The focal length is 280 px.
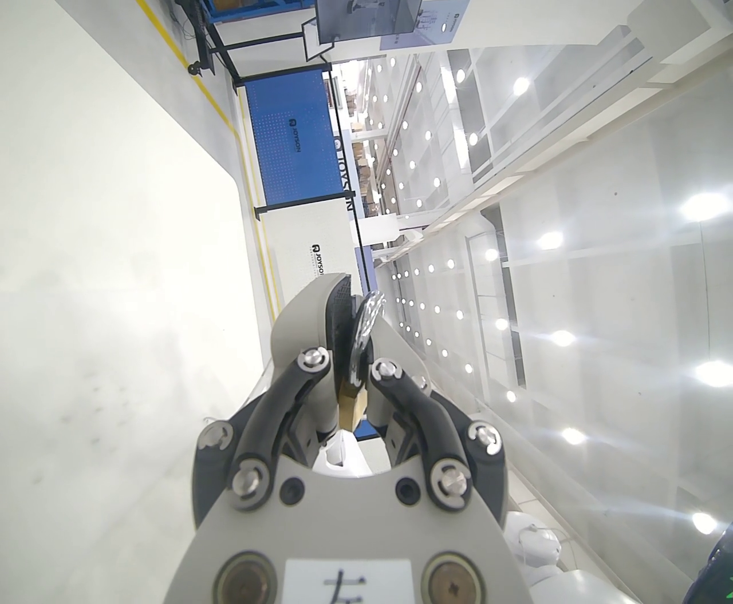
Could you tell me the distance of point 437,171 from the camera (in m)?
5.832

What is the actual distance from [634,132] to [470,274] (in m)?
3.372

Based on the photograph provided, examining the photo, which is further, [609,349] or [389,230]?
[389,230]

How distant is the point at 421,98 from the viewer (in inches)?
223.42

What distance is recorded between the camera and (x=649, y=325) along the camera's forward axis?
3033 millimetres

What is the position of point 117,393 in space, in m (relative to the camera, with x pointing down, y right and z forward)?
(0.084, -0.221, 0.241)

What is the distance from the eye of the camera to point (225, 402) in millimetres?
450

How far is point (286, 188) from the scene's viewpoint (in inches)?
115.02

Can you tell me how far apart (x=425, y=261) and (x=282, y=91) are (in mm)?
5315

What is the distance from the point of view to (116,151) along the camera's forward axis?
269mm

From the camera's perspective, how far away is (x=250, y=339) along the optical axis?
59.7 cm

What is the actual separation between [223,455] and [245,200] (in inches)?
120.63

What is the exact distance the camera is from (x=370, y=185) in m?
7.137

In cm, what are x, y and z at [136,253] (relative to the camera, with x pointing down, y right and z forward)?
(-5.4, -24.0, 28.8)

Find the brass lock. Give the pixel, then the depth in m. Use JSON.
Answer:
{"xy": [350, 407], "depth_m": 0.120}

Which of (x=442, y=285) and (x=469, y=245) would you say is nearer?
(x=469, y=245)

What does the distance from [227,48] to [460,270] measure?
5406mm

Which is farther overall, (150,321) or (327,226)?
(327,226)
